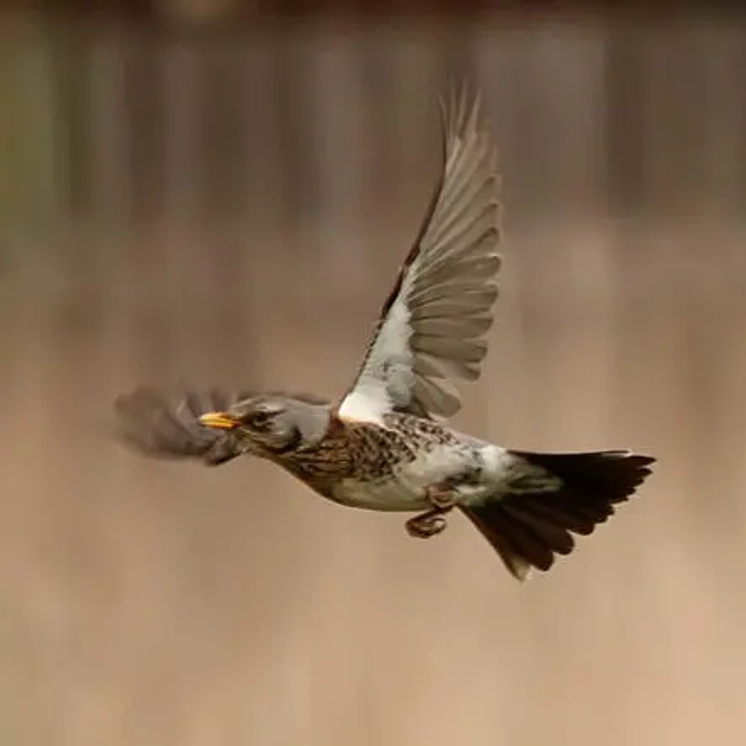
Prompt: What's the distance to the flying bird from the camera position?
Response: Approximately 1150 mm

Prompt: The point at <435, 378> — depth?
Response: Approximately 1161 mm

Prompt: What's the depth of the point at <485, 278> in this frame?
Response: Approximately 1158 mm

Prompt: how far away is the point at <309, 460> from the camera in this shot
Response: Approximately 1035 mm

